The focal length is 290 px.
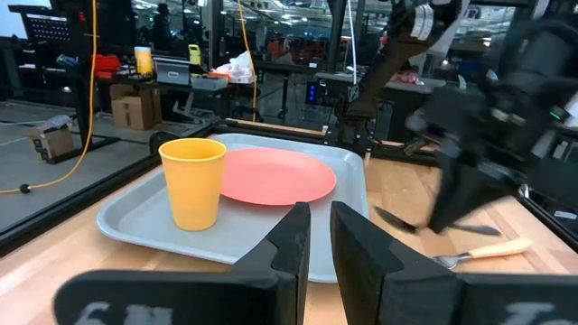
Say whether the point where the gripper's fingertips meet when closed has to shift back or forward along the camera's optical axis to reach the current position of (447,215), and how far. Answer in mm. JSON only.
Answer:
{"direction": "forward", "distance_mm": 173}

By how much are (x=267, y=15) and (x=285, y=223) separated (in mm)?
3738

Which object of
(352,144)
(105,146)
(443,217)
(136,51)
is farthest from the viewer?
(105,146)

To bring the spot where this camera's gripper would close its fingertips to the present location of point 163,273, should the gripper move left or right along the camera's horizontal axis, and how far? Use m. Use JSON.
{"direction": "left", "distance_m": 0.026}

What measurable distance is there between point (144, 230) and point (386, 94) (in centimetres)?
98.9

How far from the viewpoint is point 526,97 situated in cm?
23.9

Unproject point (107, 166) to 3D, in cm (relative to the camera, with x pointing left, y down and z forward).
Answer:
(148.0, 1.3, 233.9)

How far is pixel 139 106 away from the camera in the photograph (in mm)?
2985

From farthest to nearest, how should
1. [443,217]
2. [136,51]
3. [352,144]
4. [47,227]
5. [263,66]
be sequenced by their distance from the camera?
[263,66] > [136,51] > [352,144] > [47,227] > [443,217]

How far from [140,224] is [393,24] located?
0.48 meters

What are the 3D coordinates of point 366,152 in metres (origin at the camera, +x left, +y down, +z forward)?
(-0.185, -0.032, 0.724)

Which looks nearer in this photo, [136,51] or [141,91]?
[136,51]

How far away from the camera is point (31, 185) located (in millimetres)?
1999

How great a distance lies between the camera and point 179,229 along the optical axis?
38.6cm

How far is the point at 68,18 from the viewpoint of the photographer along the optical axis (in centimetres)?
200.2

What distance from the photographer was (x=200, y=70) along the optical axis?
7.097ft

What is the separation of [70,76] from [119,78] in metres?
0.30

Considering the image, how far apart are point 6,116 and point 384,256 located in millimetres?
4441

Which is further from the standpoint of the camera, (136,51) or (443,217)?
(136,51)

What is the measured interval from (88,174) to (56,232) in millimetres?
2212

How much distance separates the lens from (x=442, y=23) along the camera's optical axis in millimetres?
436

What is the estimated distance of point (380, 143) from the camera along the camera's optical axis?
77.4cm

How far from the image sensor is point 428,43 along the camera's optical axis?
1.531ft

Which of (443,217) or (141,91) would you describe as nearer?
(443,217)

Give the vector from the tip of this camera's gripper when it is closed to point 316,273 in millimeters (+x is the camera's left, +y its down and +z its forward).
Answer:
(-19, 106, 229)

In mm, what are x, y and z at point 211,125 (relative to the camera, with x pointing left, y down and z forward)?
(218, -107, 801)

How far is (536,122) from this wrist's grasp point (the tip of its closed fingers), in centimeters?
23.9
